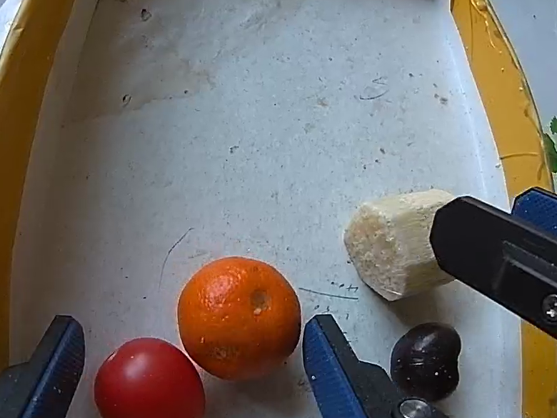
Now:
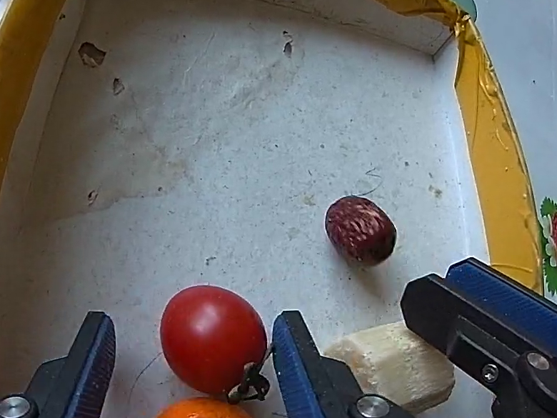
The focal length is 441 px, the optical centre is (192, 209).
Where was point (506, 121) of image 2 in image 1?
[497, 29]
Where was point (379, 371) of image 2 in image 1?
[395, 227]
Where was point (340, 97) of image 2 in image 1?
[344, 21]
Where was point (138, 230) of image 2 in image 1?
[168, 125]
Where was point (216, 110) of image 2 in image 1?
[232, 31]
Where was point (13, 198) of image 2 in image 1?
[56, 98]
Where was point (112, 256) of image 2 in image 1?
[145, 147]
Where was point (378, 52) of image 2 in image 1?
out of view
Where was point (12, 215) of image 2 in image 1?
[56, 112]
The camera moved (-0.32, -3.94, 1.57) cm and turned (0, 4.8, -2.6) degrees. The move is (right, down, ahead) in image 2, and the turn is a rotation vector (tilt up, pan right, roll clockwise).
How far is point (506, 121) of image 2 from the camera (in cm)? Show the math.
Match in image 1: (497, 29)
Lens distortion: too large to triangulate
Depth ≈ 15.0 cm
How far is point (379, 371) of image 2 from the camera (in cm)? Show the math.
Match in image 1: (395, 227)
Lens distortion: too large to triangulate
Depth ≈ 11.5 cm
